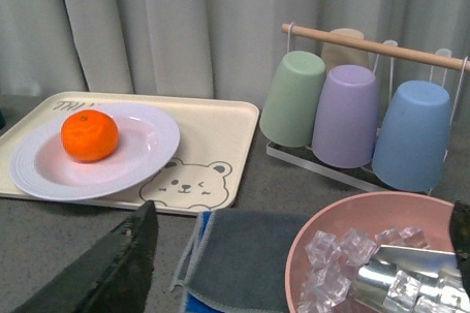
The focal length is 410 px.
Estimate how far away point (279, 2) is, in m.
0.611
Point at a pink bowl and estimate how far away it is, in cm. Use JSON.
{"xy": [375, 212], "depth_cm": 38.1}
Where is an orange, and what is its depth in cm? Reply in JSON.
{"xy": [90, 132], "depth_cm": 55.4}
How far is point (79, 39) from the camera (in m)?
0.672
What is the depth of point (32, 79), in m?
0.753
